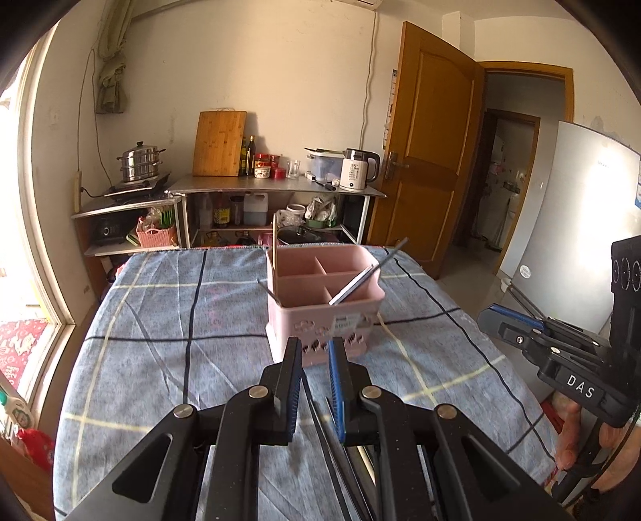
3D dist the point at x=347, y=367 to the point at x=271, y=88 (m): 1.72
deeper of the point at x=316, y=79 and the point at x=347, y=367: point at x=316, y=79
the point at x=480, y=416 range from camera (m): 0.27
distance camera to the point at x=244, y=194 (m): 1.46
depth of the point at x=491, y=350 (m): 0.38
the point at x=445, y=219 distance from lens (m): 1.70
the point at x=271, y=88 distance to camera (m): 1.21
